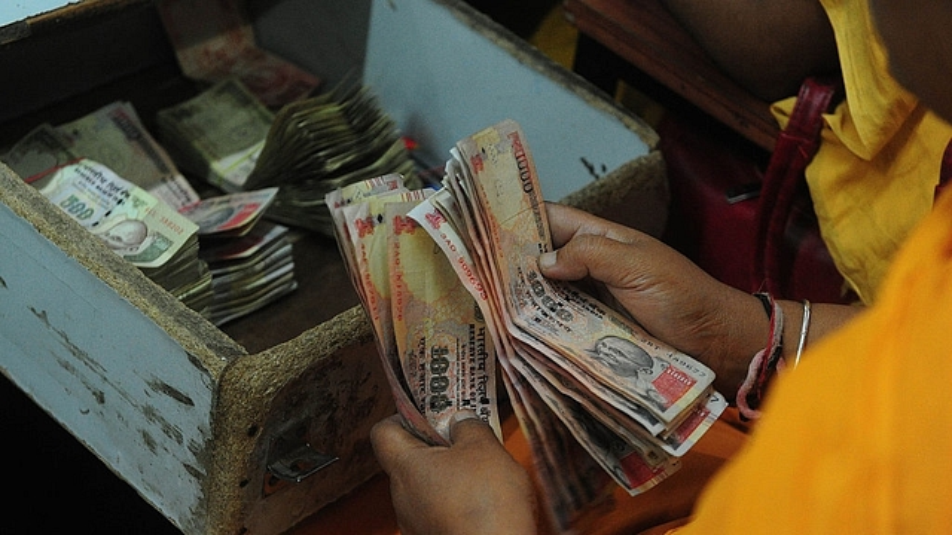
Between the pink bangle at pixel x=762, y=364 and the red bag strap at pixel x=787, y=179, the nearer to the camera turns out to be the pink bangle.
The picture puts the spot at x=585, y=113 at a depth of ninety-five centimetres.
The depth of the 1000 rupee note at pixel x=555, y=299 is seventy-six centimetres.
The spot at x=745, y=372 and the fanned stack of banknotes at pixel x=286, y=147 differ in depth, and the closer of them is the spot at x=745, y=372.
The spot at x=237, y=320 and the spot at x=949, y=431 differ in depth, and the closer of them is the spot at x=949, y=431.
